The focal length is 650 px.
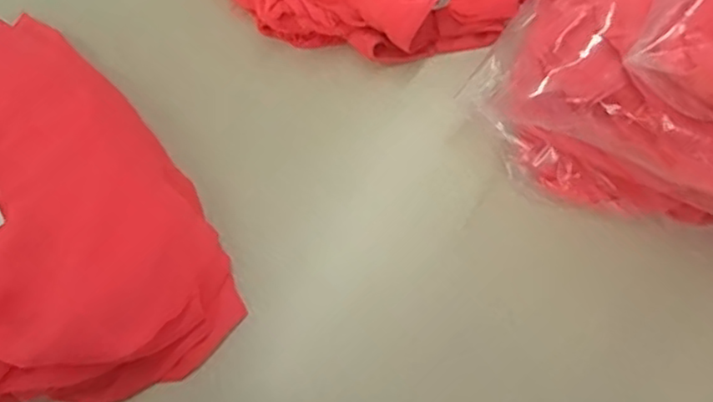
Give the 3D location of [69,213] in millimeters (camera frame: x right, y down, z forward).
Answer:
(-239, 10, 534)

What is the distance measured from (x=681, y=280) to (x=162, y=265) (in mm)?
506

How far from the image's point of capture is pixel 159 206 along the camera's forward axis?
575 mm

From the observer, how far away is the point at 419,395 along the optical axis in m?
0.755

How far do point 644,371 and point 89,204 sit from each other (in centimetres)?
55.2

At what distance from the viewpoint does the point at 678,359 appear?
65.9 centimetres

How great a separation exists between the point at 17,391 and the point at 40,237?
5.01 inches

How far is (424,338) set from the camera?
76.6cm

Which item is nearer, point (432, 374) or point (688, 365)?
point (688, 365)

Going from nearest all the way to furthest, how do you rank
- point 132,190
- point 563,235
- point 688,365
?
1. point 132,190
2. point 688,365
3. point 563,235

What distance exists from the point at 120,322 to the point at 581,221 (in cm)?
48.3

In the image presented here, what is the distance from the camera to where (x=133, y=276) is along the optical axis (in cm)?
53.9

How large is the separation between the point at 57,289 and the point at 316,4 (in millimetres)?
360

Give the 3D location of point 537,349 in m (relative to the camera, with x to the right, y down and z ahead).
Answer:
(0.194, 0.158, 0.723)

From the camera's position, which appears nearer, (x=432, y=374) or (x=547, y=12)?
(x=547, y=12)

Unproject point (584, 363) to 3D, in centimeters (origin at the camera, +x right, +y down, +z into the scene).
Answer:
(23.6, 16.7, 70.1)

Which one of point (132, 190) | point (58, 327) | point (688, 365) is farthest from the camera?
point (688, 365)

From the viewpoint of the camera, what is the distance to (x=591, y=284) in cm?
71.4

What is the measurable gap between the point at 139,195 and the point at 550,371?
1.513 ft

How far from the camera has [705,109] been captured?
0.489m

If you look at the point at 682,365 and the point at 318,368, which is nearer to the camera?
the point at 682,365

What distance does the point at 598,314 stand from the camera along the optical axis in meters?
0.707

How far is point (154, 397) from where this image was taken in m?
0.773
